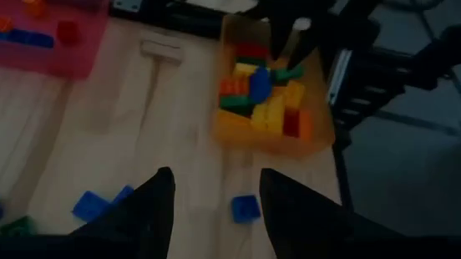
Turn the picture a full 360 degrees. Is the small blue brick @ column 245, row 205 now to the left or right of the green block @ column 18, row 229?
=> right
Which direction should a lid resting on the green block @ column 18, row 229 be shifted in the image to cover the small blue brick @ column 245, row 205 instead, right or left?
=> right
